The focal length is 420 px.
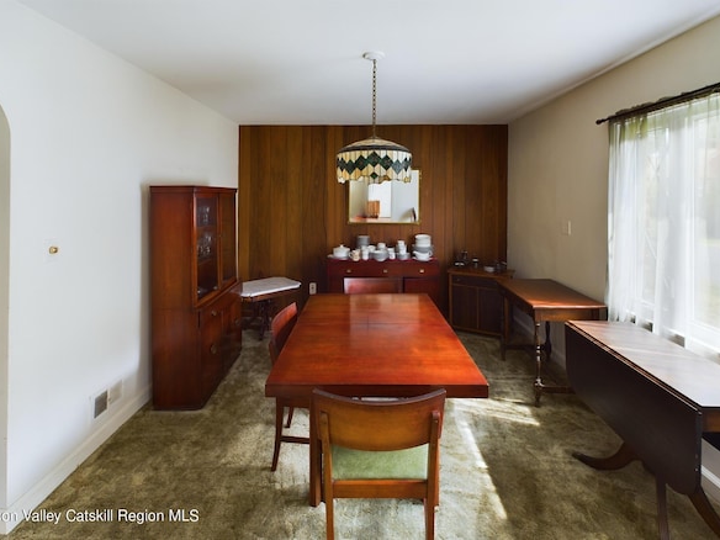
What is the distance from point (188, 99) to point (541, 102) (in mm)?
3176

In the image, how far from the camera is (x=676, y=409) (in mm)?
1515

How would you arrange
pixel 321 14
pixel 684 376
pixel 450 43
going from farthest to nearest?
pixel 450 43 > pixel 321 14 > pixel 684 376

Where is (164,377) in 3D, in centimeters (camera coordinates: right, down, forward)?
(-132, 73, 284)

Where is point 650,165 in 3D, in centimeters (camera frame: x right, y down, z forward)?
(171, -61, 249)

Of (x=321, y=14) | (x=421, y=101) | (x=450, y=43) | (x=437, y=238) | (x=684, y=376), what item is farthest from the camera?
(x=437, y=238)

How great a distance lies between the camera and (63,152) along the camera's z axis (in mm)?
2142

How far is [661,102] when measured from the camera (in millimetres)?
2271

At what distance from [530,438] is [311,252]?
10.7ft

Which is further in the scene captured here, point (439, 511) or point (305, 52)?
point (305, 52)

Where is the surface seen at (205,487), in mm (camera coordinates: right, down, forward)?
(-757, 1063, 2050)

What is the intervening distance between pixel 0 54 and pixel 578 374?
3159 mm

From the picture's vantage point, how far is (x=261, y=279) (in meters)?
4.99

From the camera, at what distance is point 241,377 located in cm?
343

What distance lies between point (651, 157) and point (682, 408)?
1.62 meters

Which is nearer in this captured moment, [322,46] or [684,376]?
[684,376]

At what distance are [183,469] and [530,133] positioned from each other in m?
4.20

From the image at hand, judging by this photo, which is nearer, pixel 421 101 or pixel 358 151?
pixel 358 151

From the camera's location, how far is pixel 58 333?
2.12 meters

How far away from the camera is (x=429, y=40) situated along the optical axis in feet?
7.98

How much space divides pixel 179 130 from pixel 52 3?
1.53 meters

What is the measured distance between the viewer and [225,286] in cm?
350

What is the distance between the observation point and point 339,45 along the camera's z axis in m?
2.50
